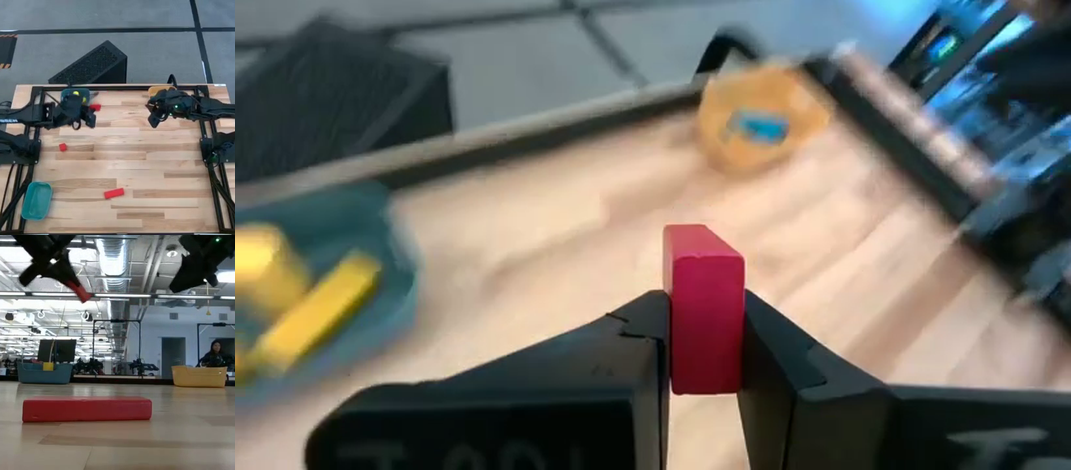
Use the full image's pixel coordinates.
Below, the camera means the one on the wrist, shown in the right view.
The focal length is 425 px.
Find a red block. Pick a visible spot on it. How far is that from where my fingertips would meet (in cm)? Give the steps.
Where the fingertips would meet: pixel (696, 313), depth ~ 11.0 cm
Red block: pixel (704, 307), depth ~ 8.7 cm
Ahead = object depth - fingertip depth = 8.7 - 11.0 = -2.3 cm
Right of the fingertips ~ 0.0 cm
Down from the fingertips ~ -0.5 cm
Straight-line distance = sqrt(ahead**2 + right**2 + down**2) = sqrt((-2.3)**2 + 0.0**2 + (-0.5)**2) = 2.4 cm
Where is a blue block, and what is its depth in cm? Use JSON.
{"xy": [760, 125], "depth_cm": 51.3}
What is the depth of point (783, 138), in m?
0.52
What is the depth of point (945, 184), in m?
0.59
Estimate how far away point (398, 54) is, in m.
0.78
